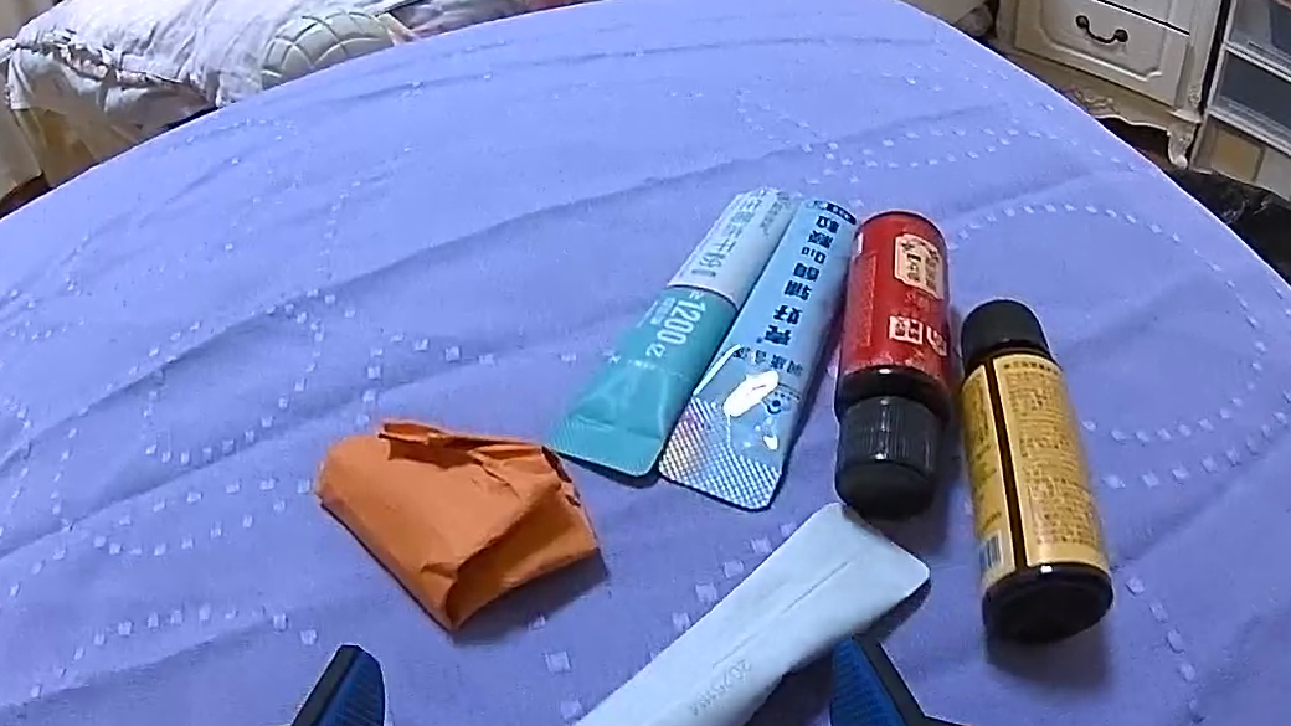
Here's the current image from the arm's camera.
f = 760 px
What horizontal direction, left or right, takes the teal sachet at pixel column 668, row 350 to the yellow-labelled brown bottle at pixel column 1033, row 473 in this picture?
right
What is the camera-frame offset (left/right, up/down, forward/back) of the crumpled orange paper at pixel column 457, row 521 relative to the yellow-labelled brown bottle at pixel column 1033, row 473? (in cm) Round it.
left 10, down 1 and forward 2
Image-space vertical direction needed to move the white tube at pixel column 668, row 720 onto the light blue sachet at pixel column 769, row 363: up or down?
up
To end up at the yellow-labelled brown bottle at pixel column 1033, row 473, should the light blue sachet at pixel column 769, row 363 be nudged left or right?
right
